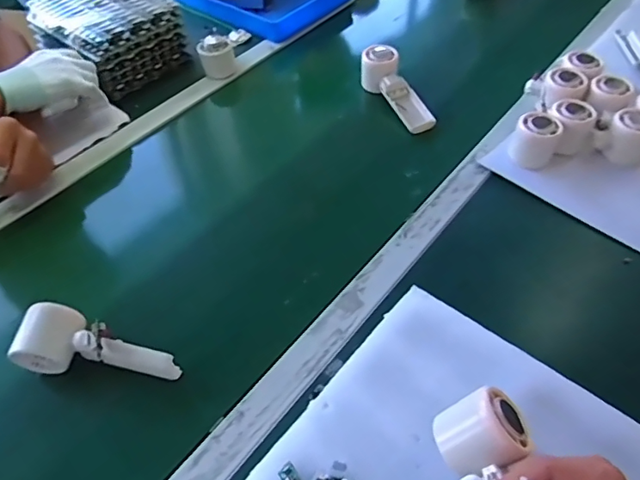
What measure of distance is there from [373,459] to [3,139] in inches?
22.39

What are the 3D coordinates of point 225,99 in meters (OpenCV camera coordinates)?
(-0.171, -0.255, 0.880)

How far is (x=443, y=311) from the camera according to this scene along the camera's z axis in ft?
1.627

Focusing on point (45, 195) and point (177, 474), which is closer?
point (177, 474)

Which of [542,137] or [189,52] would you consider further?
[189,52]

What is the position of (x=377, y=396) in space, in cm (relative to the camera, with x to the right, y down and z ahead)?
(5.2, 14.4, 44.5)

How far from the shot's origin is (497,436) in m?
0.350

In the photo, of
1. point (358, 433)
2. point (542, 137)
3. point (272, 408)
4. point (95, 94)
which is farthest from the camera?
point (95, 94)

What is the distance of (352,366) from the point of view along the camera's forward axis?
18.27 inches

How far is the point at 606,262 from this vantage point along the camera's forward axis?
59.5 cm

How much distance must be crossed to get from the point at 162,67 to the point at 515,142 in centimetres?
59.6

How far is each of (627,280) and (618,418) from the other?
0.226m

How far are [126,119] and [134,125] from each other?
0.016 meters

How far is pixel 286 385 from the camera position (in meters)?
0.481

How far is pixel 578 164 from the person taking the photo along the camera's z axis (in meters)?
0.685

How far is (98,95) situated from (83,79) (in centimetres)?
3.2

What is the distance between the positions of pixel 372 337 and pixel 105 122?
1.795 ft

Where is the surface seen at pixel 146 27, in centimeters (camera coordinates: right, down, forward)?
(-28.0, -34.4, 78.4)

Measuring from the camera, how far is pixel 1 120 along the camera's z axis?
23.92 inches

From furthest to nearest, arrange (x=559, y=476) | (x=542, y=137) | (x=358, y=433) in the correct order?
1. (x=542, y=137)
2. (x=358, y=433)
3. (x=559, y=476)

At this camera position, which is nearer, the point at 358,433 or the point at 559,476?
the point at 559,476

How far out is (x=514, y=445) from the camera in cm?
34.7

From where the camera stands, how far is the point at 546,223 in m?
0.632
